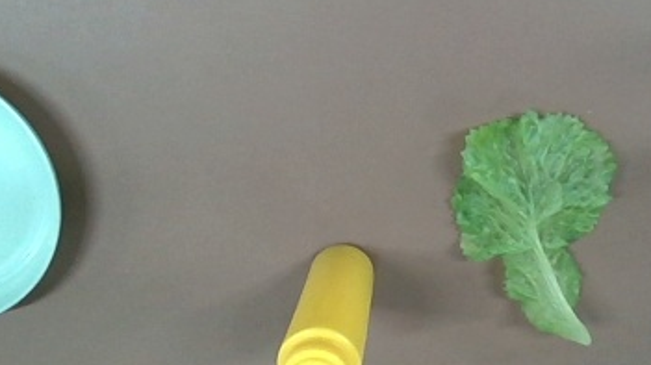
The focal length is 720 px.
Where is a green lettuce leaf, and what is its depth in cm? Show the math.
Pixel: (538, 171)
Opposite edges: (517, 300), (543, 115)
Size in pixels = √((543 - 517)² + (300 - 115)²) = 187 px
Actual size ≈ 13.6 cm
Depth = focal length · actual size / size in pixels = 720 · 13.6 / 187 = 52.4 cm
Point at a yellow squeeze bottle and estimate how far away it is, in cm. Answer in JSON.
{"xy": [319, 360], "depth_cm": 39.2}
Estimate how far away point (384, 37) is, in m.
0.49
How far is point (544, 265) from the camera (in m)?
0.51
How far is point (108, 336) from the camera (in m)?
0.55
